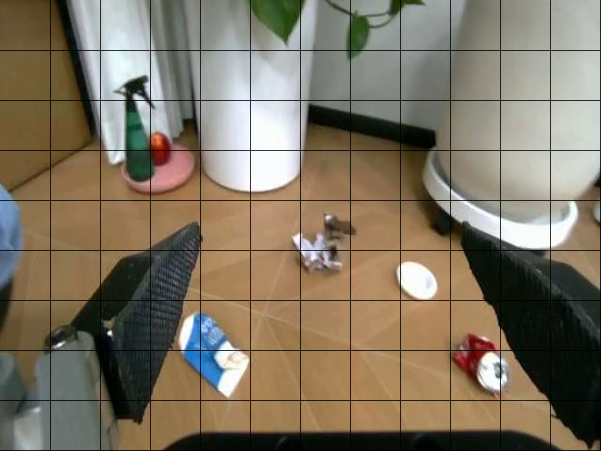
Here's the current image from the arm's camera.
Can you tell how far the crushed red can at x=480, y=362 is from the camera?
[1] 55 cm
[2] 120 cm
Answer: 1
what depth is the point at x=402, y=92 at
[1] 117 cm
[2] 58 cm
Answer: 1
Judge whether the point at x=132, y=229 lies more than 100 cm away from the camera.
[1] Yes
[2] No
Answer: 2
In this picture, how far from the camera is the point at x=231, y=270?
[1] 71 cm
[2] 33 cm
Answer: 1
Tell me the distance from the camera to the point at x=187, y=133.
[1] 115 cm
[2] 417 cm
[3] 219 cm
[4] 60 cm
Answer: 1
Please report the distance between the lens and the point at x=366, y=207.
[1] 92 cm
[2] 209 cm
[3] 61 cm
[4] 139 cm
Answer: 1
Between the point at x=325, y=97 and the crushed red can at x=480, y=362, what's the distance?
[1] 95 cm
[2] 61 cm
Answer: 1
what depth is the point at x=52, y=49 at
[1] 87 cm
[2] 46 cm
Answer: 1
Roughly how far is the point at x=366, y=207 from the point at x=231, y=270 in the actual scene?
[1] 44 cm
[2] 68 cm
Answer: 1
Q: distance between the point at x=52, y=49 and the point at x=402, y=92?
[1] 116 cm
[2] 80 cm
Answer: 1
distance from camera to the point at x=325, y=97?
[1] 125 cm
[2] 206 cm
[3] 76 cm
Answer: 1
